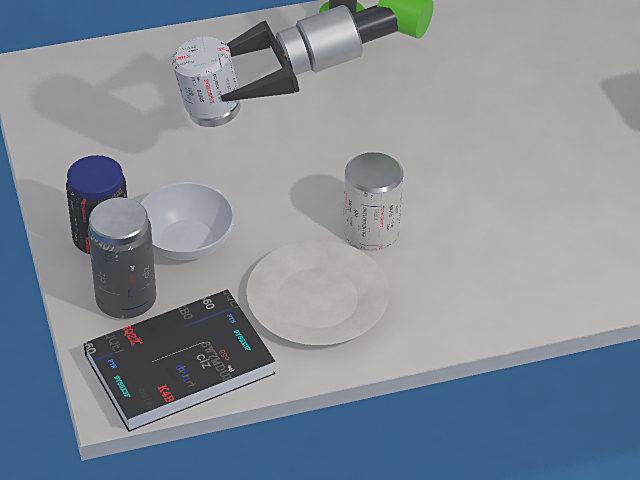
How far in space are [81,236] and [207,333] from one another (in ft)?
0.737

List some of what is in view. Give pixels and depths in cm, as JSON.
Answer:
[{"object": "book", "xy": [179, 359], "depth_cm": 207.8}, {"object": "jar", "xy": [122, 258], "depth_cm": 206.9}]

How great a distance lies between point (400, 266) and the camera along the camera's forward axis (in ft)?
7.293

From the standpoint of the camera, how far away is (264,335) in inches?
84.18

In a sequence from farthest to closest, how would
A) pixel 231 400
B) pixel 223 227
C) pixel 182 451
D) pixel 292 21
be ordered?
pixel 182 451, pixel 292 21, pixel 223 227, pixel 231 400

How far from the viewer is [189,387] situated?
6.720 ft

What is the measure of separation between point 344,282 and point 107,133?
425mm

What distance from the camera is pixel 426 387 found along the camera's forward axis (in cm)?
315.0

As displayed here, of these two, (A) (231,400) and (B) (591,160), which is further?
(B) (591,160)

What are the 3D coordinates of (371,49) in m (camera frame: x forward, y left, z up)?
(2.523, -0.075, 0.276)

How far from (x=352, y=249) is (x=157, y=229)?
25.4cm

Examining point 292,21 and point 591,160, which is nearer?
point 591,160

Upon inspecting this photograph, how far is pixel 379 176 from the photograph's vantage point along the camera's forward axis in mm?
2179

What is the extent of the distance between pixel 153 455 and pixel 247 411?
1011 millimetres

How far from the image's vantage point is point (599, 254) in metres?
2.243

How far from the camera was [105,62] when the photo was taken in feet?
8.181

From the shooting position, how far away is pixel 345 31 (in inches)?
85.75

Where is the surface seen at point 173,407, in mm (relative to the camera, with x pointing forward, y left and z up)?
(2044, 172, -197)
